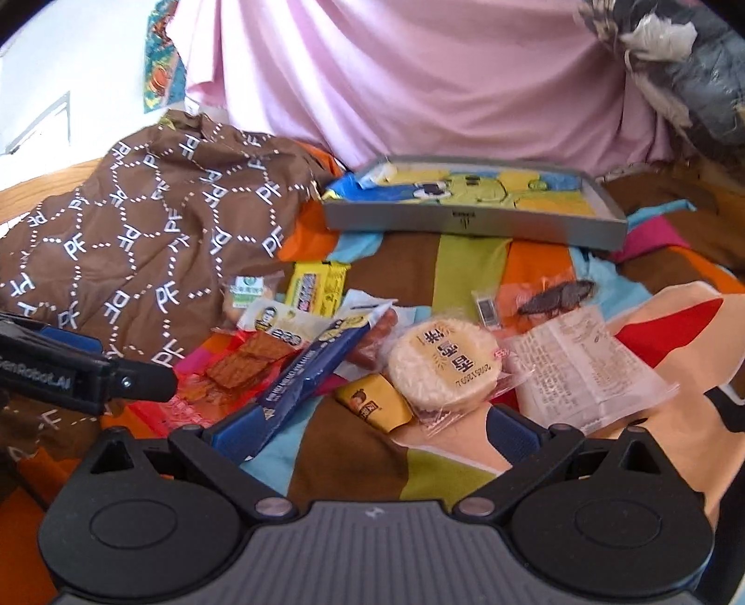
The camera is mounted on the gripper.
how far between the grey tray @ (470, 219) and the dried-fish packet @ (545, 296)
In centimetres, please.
Approx. 11.2 centimetres
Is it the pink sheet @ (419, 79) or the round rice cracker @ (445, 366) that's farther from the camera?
The pink sheet
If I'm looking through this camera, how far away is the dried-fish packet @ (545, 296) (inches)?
Approx. 11.1 inches
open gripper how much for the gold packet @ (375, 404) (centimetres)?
Approx. 2.9 centimetres
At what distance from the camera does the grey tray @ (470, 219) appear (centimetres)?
Approx. 33.5 centimetres
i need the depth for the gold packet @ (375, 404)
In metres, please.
Approx. 0.206 metres
